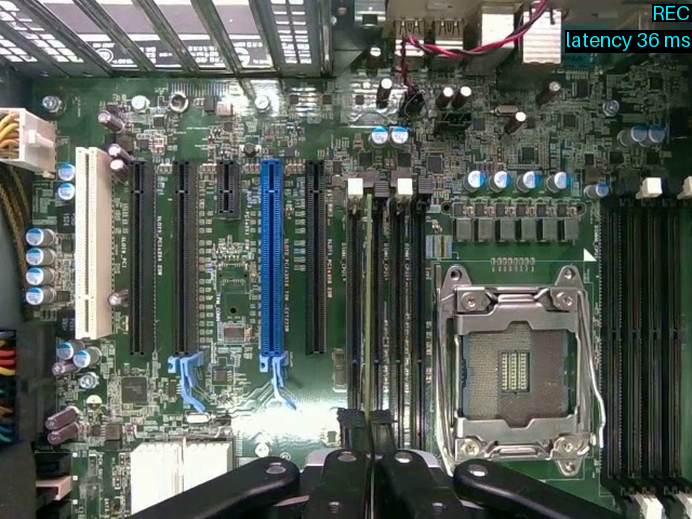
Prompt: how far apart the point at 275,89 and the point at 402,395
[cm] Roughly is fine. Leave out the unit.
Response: 16

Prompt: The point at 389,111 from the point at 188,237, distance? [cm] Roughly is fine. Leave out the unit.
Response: 11

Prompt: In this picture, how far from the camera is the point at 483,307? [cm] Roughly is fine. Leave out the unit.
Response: 20

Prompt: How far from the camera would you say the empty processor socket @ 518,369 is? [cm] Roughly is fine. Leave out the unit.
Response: 20

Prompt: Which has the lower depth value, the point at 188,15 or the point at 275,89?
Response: point at 188,15

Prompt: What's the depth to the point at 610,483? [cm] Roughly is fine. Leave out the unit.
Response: 20

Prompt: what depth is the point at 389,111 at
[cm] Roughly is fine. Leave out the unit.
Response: 21

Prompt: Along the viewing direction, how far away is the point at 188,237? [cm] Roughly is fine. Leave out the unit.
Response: 20

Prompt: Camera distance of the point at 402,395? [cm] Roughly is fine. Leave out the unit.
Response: 20

